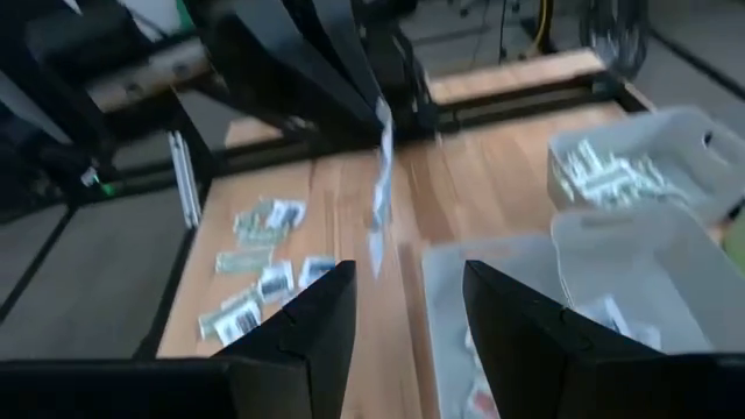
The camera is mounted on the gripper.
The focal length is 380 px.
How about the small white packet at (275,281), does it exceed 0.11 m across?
No
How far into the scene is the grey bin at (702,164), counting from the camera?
Around 0.475 m
